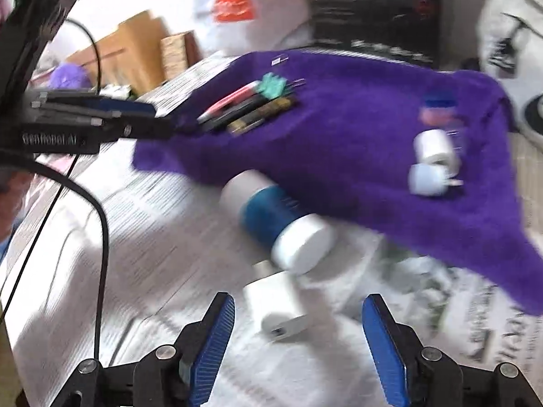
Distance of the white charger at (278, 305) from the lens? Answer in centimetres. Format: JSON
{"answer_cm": 13.9}
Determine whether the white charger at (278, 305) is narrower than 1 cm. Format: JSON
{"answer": false}
